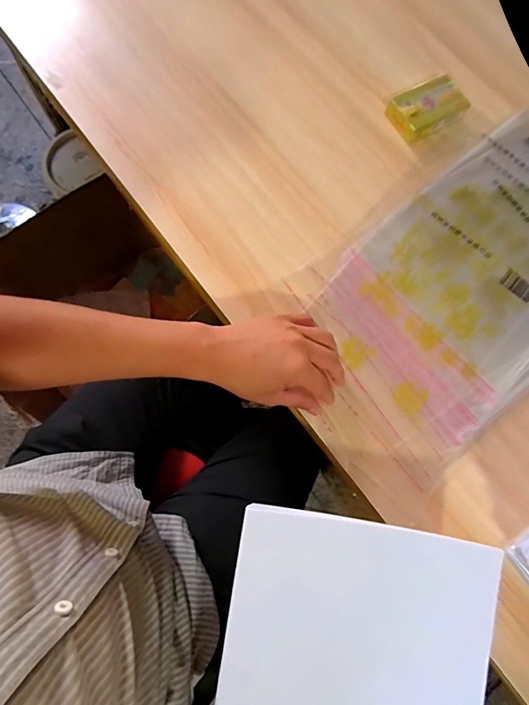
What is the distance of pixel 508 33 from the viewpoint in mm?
723

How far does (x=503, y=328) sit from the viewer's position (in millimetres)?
453

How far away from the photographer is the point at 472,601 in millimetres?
312

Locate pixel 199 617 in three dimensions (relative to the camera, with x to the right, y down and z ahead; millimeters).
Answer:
(-74, 304, 449)

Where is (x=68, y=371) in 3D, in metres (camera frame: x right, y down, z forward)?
(-0.164, 0.016, 0.333)

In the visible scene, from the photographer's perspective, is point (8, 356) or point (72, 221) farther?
point (72, 221)

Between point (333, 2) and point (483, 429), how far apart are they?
596 mm

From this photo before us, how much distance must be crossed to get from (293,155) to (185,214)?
16.6 centimetres

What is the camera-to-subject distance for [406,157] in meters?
0.505

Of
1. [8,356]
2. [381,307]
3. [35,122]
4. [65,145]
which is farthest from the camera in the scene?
[35,122]

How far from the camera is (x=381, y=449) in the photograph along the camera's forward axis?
0.410 meters

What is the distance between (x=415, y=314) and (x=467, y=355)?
7.2 cm

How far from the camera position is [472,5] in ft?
2.264

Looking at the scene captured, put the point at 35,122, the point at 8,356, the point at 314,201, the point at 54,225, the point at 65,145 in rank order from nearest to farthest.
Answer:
the point at 8,356
the point at 314,201
the point at 54,225
the point at 65,145
the point at 35,122

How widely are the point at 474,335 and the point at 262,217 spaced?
278 millimetres

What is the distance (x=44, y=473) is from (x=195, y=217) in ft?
1.269

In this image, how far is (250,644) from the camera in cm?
31.2

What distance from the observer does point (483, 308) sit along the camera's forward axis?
45.8cm

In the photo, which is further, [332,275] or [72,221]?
[72,221]

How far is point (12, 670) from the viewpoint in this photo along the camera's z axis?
213 millimetres

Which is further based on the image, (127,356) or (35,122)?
(35,122)

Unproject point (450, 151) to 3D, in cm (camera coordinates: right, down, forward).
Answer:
(23.8, -25.7, 52.0)

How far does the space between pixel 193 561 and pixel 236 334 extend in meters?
0.296
